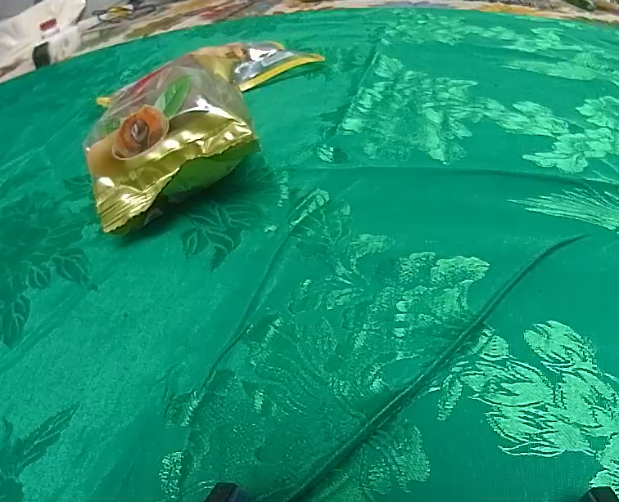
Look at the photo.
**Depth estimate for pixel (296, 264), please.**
183 millimetres

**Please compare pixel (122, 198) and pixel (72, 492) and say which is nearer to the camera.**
pixel (72, 492)

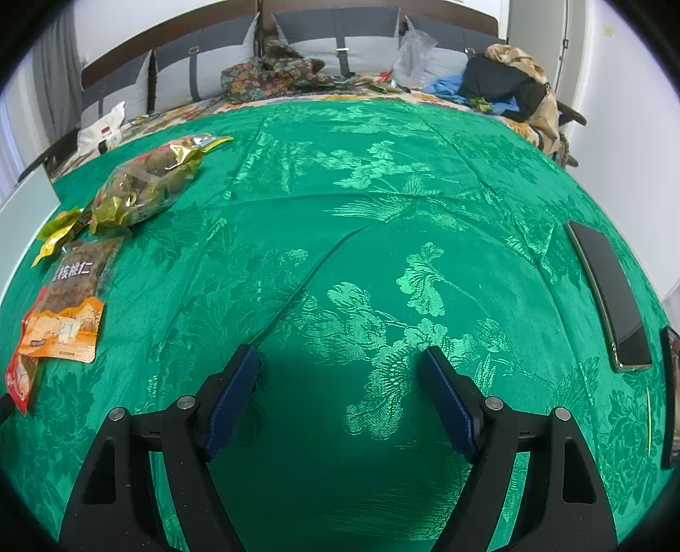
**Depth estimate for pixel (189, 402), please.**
67 millimetres

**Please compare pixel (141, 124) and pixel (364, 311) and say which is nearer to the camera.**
pixel (364, 311)

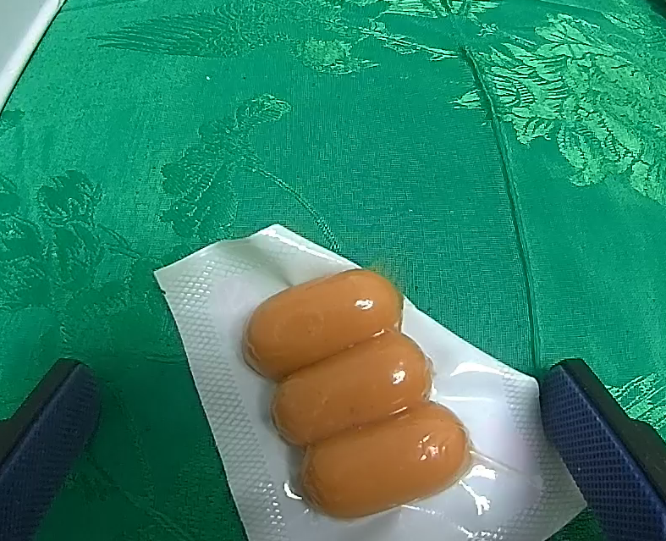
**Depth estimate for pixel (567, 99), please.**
164 millimetres

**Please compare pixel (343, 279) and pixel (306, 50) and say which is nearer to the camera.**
pixel (343, 279)

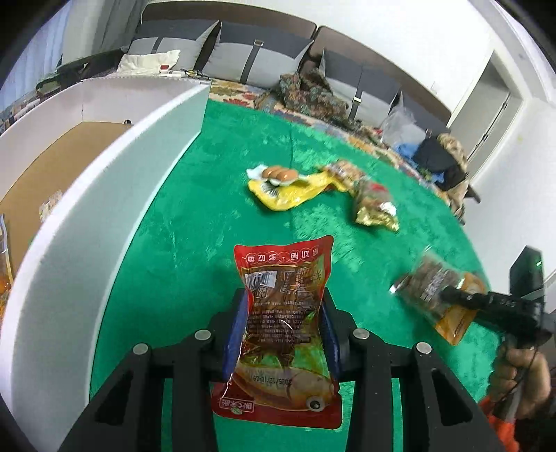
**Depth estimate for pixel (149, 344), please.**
132 millimetres

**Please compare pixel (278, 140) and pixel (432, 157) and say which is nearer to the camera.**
pixel (278, 140)

